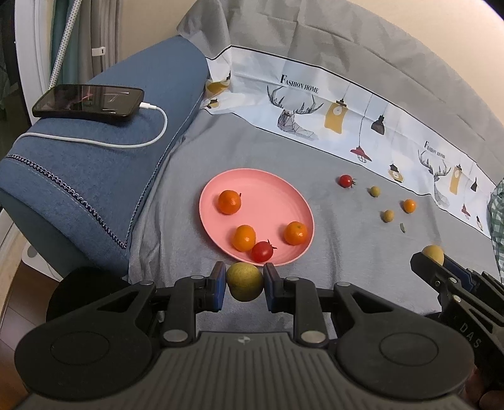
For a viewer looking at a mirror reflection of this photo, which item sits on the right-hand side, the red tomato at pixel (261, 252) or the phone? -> the phone
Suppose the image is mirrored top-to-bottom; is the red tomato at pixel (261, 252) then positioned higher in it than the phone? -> yes
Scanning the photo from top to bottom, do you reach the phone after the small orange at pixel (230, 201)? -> no
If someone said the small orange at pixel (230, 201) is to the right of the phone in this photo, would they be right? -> yes
